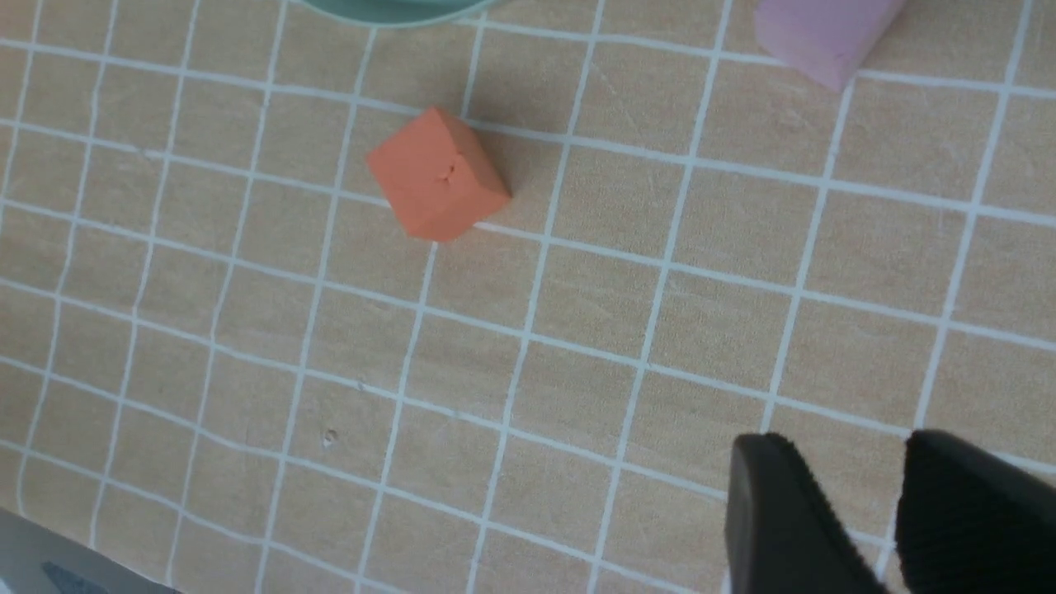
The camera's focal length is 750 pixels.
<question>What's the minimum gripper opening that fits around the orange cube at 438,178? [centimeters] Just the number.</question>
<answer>4.2</answer>
